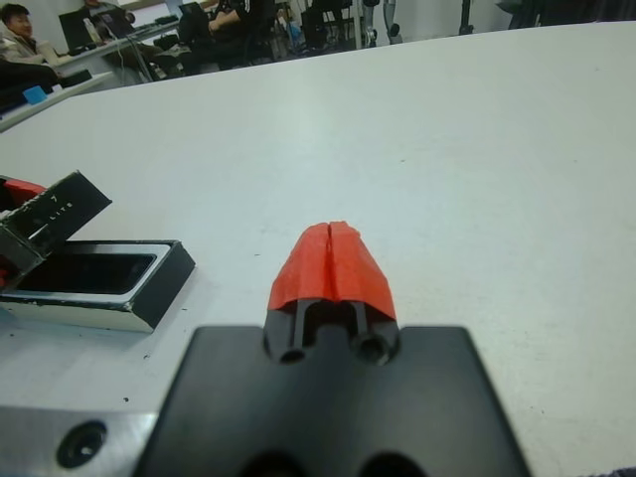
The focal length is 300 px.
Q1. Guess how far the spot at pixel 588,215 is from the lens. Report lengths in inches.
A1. 6.1 inches

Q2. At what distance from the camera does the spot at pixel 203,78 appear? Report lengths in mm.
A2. 585 millimeters

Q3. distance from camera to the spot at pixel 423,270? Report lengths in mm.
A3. 147 millimeters

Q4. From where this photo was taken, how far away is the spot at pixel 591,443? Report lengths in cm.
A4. 8.7 centimeters

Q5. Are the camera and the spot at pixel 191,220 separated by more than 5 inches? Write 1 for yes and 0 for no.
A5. 1

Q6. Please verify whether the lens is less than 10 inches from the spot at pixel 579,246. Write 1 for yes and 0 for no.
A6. 1

